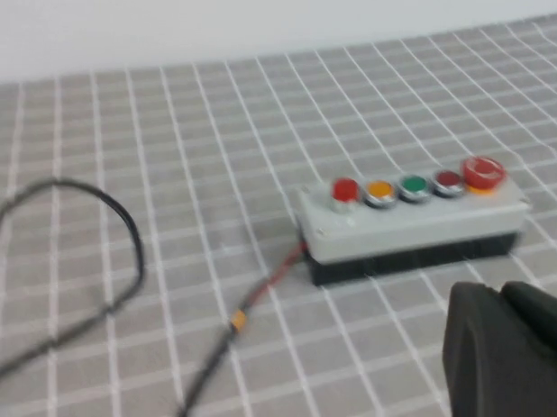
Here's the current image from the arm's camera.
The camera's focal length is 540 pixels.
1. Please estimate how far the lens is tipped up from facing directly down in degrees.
48
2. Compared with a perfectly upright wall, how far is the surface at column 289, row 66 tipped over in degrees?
90
